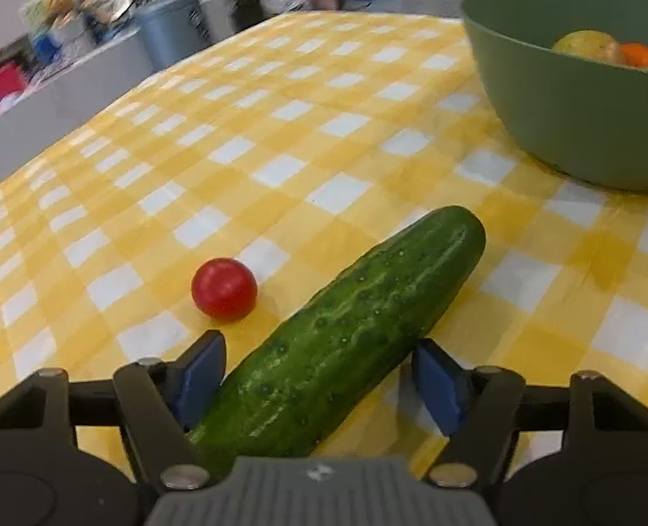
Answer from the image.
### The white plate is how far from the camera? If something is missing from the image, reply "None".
None

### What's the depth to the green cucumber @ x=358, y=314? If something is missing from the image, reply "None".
14.1 centimeters

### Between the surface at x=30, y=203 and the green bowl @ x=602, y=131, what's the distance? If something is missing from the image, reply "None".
43.2 centimeters

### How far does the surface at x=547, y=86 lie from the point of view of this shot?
17.7 centimeters

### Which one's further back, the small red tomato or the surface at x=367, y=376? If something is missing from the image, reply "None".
the small red tomato

